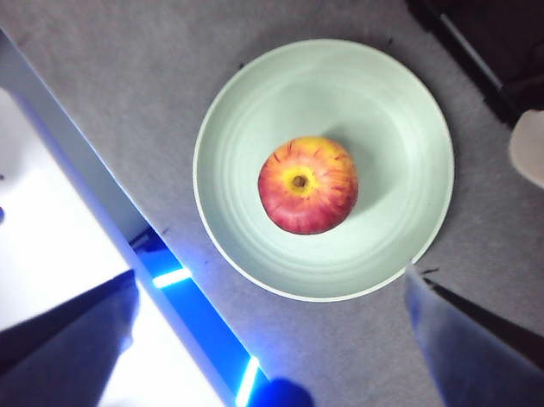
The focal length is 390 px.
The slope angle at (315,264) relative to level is 17°.
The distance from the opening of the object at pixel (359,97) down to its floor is 19 mm.
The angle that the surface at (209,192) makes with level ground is 40°.
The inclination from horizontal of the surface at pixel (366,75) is 31°.
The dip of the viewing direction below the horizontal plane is 79°.
